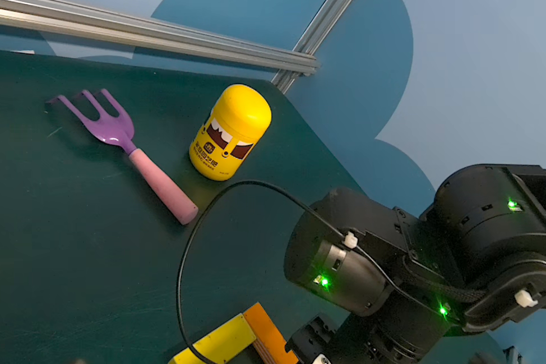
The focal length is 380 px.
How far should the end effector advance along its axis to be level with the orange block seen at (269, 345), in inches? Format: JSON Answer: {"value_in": 7.2}
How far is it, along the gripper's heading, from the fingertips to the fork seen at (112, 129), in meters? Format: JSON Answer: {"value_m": 0.323}
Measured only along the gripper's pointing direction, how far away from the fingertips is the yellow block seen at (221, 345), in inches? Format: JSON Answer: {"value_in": 6.5}
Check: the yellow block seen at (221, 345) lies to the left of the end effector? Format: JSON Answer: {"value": true}
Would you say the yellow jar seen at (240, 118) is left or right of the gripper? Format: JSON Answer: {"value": "left"}
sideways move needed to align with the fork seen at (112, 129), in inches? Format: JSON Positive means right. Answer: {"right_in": -7.3}
